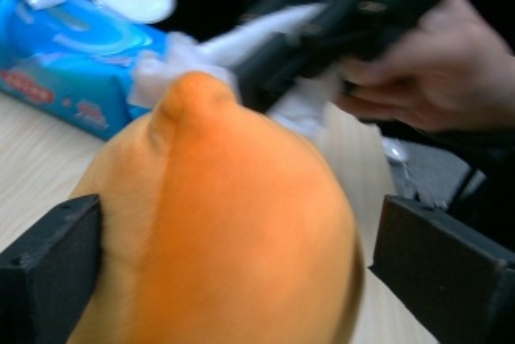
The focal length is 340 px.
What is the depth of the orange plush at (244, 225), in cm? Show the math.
Real size ≈ 6.9 cm
Opposite edges: (104, 225), (355, 225)
Size in pixels = 355 − 104 = 251 px
Depth = focal length × real size / size in pixels = 340 × 6.9 / 251 = 9.3 cm
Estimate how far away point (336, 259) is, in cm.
9.0
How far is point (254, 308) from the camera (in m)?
0.094
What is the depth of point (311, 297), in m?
0.084
